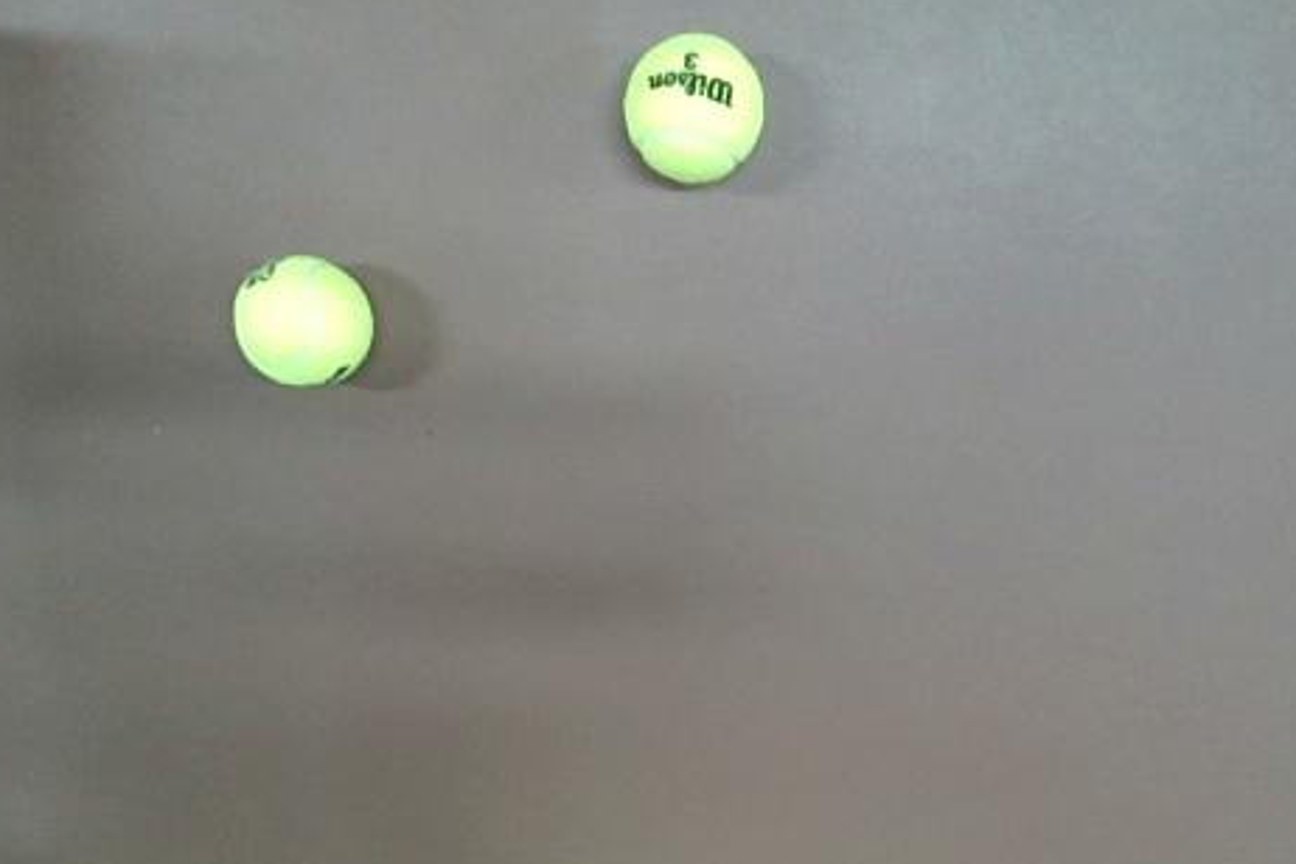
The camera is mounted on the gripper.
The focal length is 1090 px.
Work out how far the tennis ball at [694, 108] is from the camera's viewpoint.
0.508 metres

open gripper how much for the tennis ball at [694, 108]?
0.066 metres

